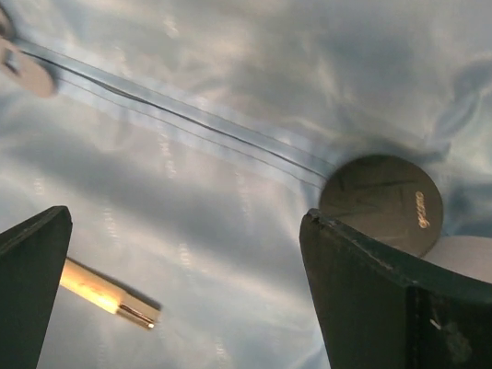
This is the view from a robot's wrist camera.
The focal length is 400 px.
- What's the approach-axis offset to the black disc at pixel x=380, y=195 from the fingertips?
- 4.3 centimetres
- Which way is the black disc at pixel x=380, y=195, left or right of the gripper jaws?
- right
